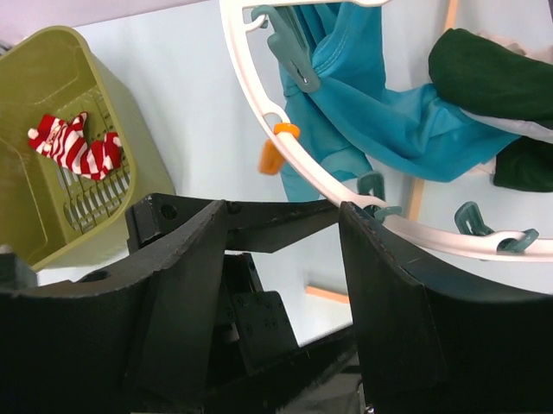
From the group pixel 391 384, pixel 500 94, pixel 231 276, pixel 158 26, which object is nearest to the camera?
pixel 391 384

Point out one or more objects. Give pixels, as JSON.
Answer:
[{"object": "teal cloth", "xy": [363, 112]}]

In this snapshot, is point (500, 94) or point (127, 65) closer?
point (500, 94)

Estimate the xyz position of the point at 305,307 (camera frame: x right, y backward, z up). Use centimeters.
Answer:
(7.5, -55.0, -19.4)

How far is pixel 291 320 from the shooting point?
0.549 m

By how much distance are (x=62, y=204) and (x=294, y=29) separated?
27.14 inches

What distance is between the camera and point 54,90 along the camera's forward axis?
0.747 metres

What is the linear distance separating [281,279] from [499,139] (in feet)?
1.251

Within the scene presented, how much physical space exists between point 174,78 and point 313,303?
1.677 feet

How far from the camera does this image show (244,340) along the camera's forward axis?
0.173m

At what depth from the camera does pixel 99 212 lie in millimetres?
693

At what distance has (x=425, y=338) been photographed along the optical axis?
70 millimetres

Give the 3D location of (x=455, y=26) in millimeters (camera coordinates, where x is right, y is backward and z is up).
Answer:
(347, -605, 274)

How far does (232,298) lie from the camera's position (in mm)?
181

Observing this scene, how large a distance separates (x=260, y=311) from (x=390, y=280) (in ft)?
0.385

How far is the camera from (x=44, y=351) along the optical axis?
1.96 inches

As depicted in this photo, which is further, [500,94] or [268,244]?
[500,94]

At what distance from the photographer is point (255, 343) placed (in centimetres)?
17.6
